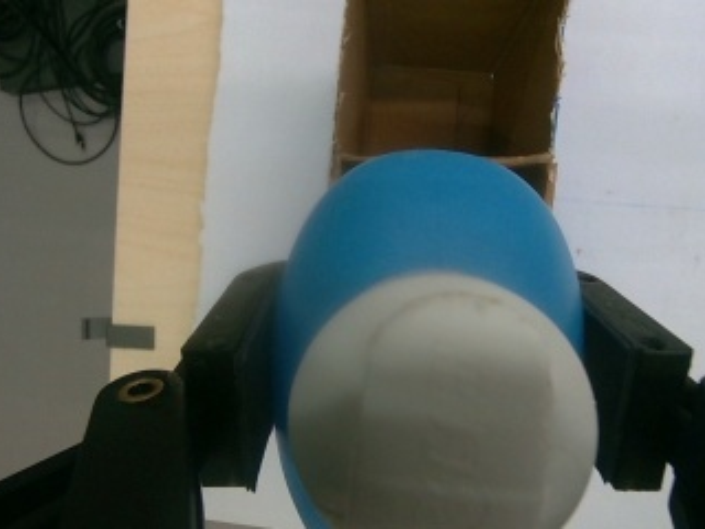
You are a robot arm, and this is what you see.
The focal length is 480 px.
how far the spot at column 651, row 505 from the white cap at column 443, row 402 ~41.7 cm
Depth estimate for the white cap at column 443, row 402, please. ~5.8 cm
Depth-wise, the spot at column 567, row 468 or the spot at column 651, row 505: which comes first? the spot at column 567, row 468
